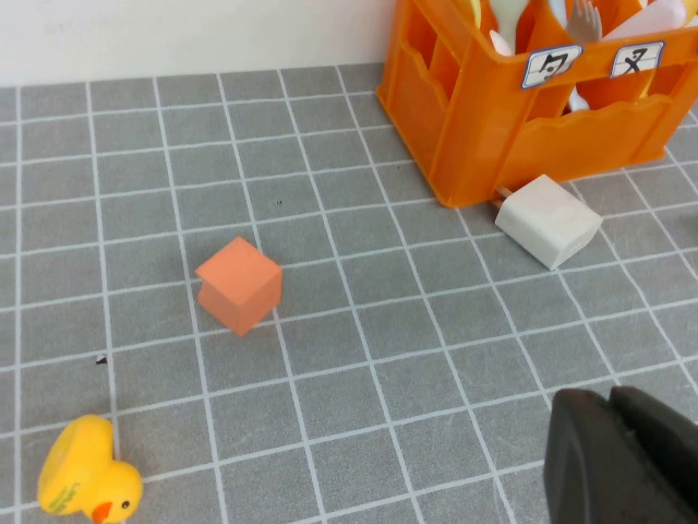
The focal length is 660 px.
In 'the white block located at (541, 215) is ___ the camera than the yellow duck located at (81, 479)', which phrase, farther from or closer to, would make the sentence wrong?

closer to

To wedge a folded napkin into the gap between the white block located at (541, 215) and the yellow duck located at (81, 479), which side of the white block located at (541, 215) should it go against, from the camera's view: right or left?

left

If a divider is placed between the white block located at (541, 215) and the yellow duck located at (81, 479), on which side of it in the image does the white block located at (541, 215) end up, left or right?

right

Rotating the picture 90 degrees counterclockwise, which would sit farther left, the orange cube located at (241, 289) or the yellow duck located at (81, 479)?

the orange cube

